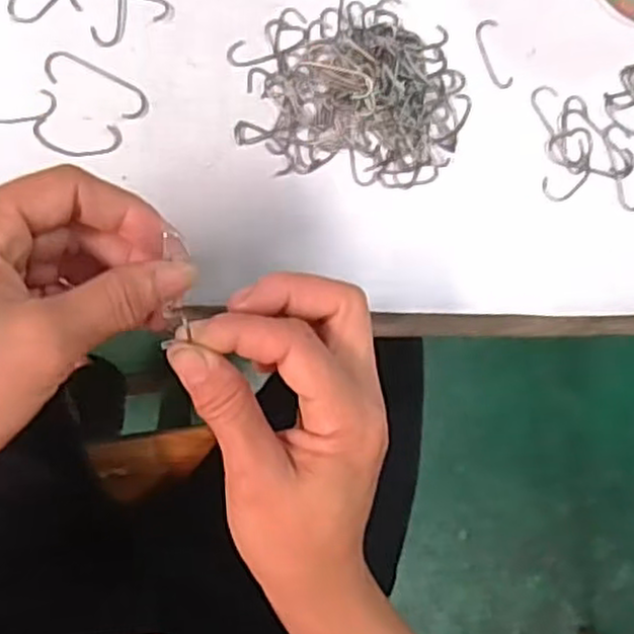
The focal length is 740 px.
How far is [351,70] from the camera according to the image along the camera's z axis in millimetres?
359

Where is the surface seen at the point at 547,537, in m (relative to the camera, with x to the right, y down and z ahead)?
(0.360, 0.351, 1.210)

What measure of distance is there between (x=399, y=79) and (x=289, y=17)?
0.060 m

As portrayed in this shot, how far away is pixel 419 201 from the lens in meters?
0.370

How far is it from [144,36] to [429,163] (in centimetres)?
14.9

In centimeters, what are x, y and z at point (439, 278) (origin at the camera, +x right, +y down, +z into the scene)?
(5.8, -1.9, 37.4)

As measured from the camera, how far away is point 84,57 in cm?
33.7

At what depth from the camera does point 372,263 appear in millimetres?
368

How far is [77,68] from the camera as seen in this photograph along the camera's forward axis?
1.103ft

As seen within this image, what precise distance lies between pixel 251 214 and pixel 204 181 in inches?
1.07

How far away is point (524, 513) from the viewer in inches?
47.19

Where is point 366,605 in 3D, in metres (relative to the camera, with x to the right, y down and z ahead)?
(0.017, 0.108, 0.277)

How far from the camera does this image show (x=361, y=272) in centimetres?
36.7

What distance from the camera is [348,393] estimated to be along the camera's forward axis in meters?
0.262

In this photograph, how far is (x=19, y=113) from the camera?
33.1 centimetres

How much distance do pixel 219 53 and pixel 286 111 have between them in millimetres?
42

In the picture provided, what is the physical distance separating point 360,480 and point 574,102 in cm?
23.6

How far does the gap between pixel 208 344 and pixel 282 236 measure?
0.376 feet
